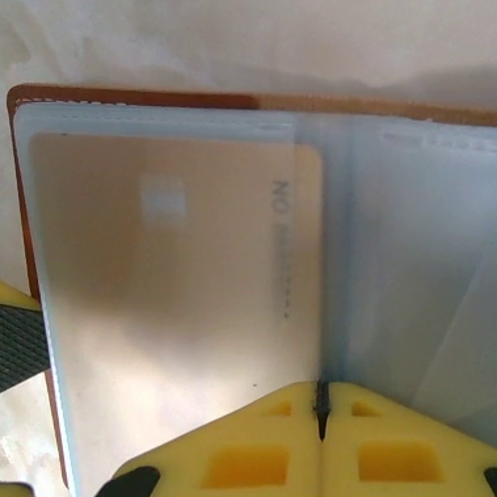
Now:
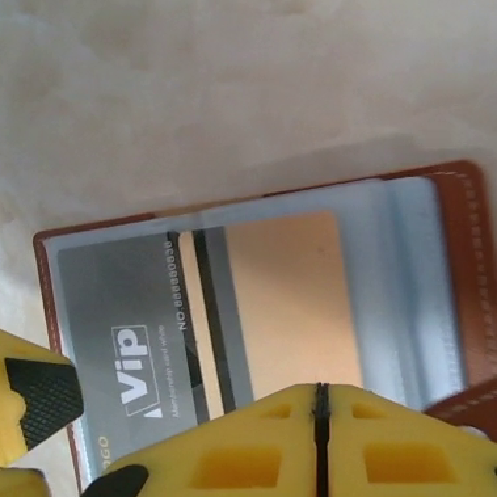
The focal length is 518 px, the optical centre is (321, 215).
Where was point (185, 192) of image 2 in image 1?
[435, 77]
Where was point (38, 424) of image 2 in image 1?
moved
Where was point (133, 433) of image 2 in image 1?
hidden
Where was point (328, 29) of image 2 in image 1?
out of view
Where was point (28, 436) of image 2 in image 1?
moved
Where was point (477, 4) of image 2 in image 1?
out of view
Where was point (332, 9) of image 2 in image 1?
out of view
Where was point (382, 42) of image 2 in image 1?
out of view
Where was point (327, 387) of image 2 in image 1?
on the gripper
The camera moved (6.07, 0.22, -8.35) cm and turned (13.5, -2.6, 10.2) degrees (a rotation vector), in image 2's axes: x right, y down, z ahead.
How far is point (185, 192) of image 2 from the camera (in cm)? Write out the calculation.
Match in image 1: (435, 77)
Lens distortion: small
Without the rotation = (435, 77) rotated by (-13.5, 2.6, -10.2) degrees = (440, 182)
Disparity in x = 440 - 185 = 255 px
Pixels from centre = 440 - 321 = 119 px
Depth = (focal length * move right - pixels from centre * move ahead) / disparity = (518 * 6.07 - 119 * (-8.35)) / 255 = (3144.26 - (-993.65)) / 255 = 4137.91 / 255 = 16.2 cm
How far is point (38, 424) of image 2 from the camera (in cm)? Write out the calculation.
Match in image 1: it moved, so can't triangulate
Depth by eye ~ 12.7 cm
